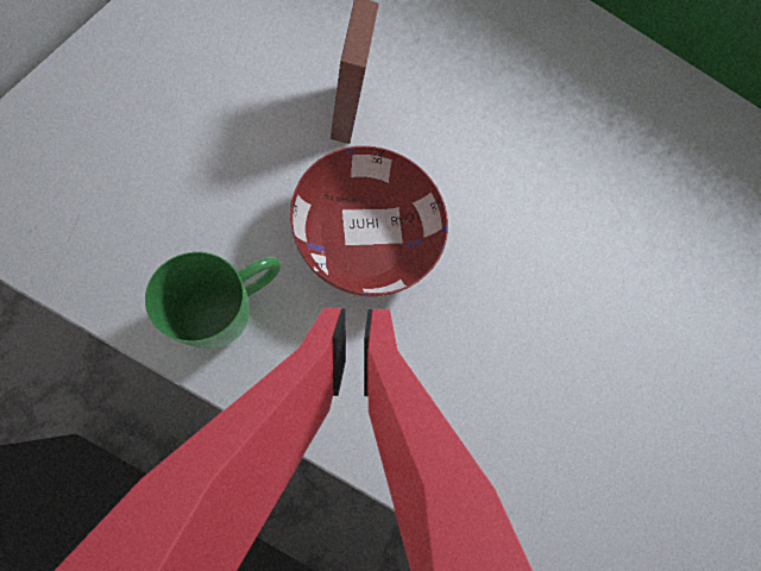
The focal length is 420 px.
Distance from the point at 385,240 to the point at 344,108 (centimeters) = 14.1
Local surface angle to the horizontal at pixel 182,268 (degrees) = 89
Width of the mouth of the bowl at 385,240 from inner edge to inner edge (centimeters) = 15.2
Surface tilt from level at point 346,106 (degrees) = 90
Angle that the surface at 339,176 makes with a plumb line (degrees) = 37
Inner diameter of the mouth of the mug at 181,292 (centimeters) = 7.0
